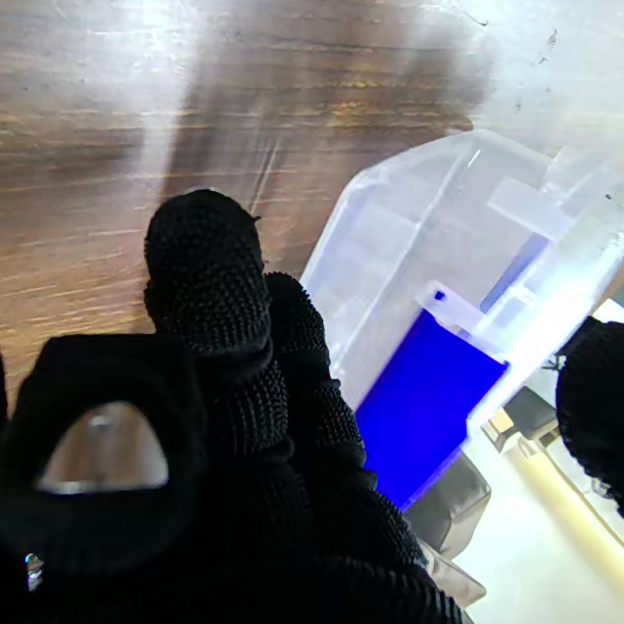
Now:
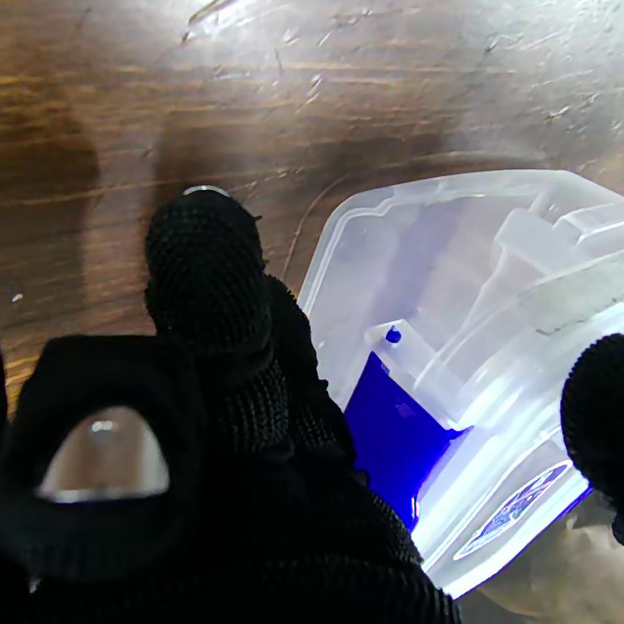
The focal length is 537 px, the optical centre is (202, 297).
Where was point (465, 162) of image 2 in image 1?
hidden
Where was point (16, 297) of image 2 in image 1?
out of view
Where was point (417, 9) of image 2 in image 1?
hidden
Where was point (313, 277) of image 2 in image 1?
hidden
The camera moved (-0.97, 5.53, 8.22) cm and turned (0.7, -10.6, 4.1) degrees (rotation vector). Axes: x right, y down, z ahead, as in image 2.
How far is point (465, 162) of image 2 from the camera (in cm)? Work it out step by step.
Match in image 1: hidden, so can't triangulate
Estimated depth ~ 16.6 cm
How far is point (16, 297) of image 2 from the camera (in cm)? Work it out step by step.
Match in image 1: out of view, so can't triangulate
Estimated depth ~ 12.0 cm
